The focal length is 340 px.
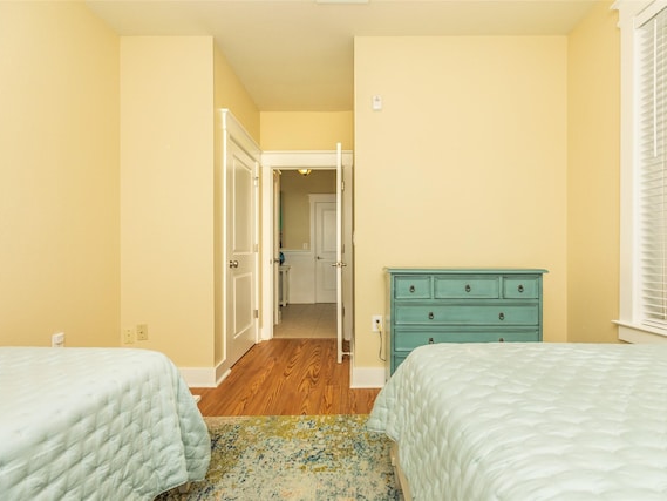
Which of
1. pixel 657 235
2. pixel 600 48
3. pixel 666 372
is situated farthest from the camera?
pixel 600 48

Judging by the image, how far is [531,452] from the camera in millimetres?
547

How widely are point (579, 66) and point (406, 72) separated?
1184 mm

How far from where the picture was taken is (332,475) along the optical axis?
147cm

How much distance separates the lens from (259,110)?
383 cm

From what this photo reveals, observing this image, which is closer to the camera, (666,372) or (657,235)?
(666,372)

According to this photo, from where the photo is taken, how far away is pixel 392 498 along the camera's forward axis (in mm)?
1331

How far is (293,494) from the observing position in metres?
1.37

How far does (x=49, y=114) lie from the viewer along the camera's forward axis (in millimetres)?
1976

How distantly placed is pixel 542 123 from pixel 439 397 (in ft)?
7.88

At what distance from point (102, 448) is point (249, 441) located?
959 millimetres

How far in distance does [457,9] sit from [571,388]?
2375 millimetres

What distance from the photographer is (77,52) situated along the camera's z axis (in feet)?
7.18

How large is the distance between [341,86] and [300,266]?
3851 mm

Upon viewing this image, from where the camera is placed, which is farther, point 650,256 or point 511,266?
point 511,266

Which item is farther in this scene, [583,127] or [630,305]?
[583,127]

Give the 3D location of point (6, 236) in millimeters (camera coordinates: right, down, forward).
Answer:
(-1576, -68, 1718)

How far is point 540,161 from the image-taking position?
243cm

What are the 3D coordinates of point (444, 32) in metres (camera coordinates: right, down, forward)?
(0.81, -1.57, 2.42)

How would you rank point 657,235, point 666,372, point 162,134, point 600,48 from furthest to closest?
1. point 162,134
2. point 600,48
3. point 657,235
4. point 666,372

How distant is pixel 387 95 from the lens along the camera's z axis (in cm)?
248

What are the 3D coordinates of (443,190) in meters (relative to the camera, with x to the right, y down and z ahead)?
(0.82, -0.44, 2.48)

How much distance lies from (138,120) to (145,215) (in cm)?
70
